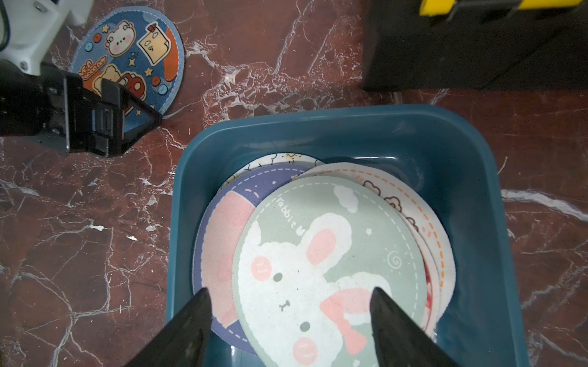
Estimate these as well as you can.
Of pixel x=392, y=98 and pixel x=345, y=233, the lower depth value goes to pixel x=345, y=233.
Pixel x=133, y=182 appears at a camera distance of 268 mm.
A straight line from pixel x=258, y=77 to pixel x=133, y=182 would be 204 mm long.
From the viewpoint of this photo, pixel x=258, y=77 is 259 mm away.
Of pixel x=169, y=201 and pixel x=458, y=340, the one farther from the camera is pixel x=169, y=201.
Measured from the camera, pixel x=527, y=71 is 180 mm away.
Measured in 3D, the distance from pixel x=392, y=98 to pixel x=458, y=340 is 225 mm.
